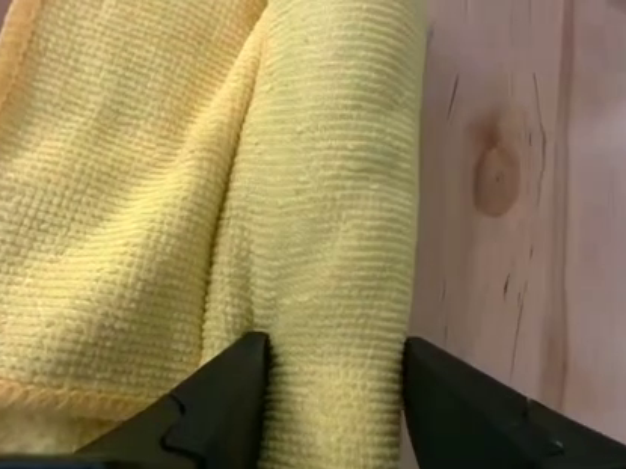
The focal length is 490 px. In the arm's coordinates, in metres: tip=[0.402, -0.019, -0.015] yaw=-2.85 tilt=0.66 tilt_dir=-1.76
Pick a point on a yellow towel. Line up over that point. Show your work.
Yellow towel: pixel (335, 302)
Spot straight below the gripper: (340, 360)
Gap right in the image ≈ -0.006 m
Gap up in the image ≈ 0.010 m
Image right, in the arm's axes = (cos(yaw), sin(yaw)) = (cos(-2.85), sin(-2.85)) = (-0.958, -0.287)
Image up, in the arm's axes = (-sin(yaw), cos(yaw)) = (0.287, -0.958)
Move = gap right · image right + gap up · image up = -0.006 · (-0.958, -0.287) + 0.010 · (0.287, -0.958) = (0.009, -0.008) m
Target = tip + move = (0.402, -0.019) + (0.009, -0.008) = (0.411, -0.027) m
Distance to move = √(0.009² + (-0.008)²) = 0.012 m
Lined up to begin with (within 0.02 m)? 0.012 < 0.02, so yes
